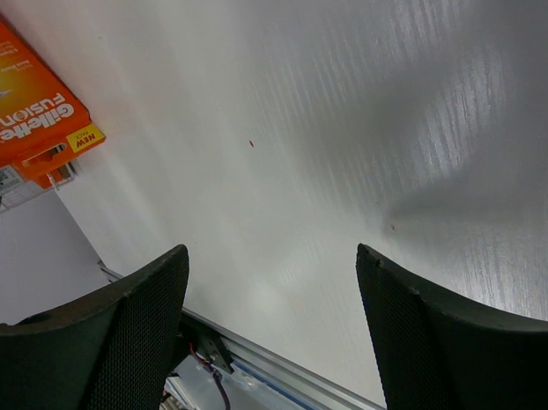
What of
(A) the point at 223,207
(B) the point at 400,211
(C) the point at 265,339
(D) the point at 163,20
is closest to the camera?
(B) the point at 400,211

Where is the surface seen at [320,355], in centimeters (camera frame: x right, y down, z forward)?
(3.5, 11.5, 26.2)

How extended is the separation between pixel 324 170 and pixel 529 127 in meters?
0.08

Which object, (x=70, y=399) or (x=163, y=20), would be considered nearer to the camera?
(x=70, y=399)

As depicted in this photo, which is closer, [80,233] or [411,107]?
[411,107]

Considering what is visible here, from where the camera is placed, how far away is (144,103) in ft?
0.76

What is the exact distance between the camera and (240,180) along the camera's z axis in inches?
8.10

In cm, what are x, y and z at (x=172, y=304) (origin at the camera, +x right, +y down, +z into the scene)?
(-3.6, 3.6, 12.3)

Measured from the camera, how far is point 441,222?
0.13 m

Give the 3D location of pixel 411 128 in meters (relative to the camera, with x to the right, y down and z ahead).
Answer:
(0.048, -0.027, 0.120)

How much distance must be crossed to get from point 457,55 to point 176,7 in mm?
129

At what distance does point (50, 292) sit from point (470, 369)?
74.2 centimetres

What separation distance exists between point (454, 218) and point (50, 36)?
1.038 ft

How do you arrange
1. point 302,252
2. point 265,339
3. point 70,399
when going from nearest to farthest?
point 70,399, point 302,252, point 265,339

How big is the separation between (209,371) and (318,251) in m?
0.42

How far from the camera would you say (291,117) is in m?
0.15

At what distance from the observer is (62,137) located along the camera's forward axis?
0.940 ft

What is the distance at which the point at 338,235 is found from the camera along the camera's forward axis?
17.4 cm

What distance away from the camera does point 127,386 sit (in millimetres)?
87

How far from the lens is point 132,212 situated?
371 millimetres

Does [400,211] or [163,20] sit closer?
[400,211]

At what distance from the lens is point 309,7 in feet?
0.40

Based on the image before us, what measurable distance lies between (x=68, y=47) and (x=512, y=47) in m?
0.29
